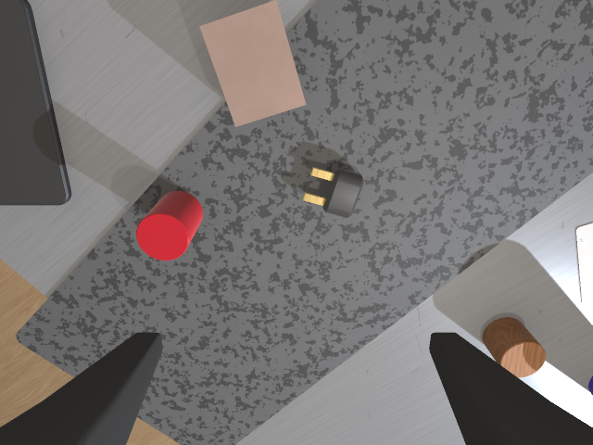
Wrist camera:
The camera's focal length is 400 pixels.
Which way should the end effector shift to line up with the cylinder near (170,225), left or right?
left
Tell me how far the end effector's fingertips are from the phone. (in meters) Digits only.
0.311
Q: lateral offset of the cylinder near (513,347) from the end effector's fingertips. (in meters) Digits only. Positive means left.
-0.195
